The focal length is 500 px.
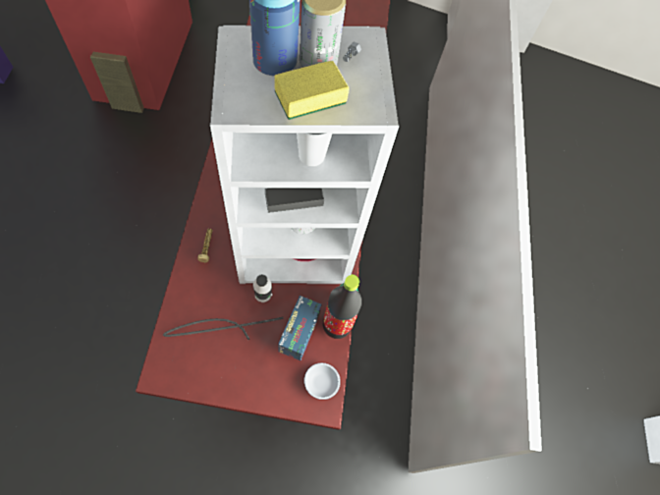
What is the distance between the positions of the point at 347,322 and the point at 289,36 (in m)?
0.670

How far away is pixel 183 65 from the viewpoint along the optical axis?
105.71 inches

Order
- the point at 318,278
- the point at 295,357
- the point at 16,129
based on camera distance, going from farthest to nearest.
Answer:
1. the point at 16,129
2. the point at 318,278
3. the point at 295,357

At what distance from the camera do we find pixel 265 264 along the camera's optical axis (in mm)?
1370

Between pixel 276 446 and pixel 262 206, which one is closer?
pixel 262 206

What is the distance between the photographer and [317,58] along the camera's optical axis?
0.811m

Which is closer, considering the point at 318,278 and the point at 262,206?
the point at 262,206

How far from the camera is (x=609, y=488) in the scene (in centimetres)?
191.7

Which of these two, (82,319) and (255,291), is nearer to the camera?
(255,291)

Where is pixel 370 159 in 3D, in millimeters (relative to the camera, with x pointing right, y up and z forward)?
(76, 167, 952)

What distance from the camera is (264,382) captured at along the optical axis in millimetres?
1241

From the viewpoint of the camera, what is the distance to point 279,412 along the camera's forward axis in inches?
47.73

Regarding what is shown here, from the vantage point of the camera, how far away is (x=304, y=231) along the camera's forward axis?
4.027 ft

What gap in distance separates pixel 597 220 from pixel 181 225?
6.399 feet

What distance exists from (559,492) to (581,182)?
4.711ft

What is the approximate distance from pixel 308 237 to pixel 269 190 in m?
0.210

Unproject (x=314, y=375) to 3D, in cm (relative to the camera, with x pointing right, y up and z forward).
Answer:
(-4.0, -32.5, 125.7)

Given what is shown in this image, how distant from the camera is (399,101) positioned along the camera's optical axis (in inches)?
105.97

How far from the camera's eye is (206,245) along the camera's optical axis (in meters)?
1.374

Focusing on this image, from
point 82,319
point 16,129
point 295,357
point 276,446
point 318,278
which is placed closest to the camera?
point 295,357

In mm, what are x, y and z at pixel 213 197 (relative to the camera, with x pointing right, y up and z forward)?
(-352, 149, 1471)

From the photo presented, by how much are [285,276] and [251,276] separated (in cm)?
9.2

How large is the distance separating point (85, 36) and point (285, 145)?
5.646 ft
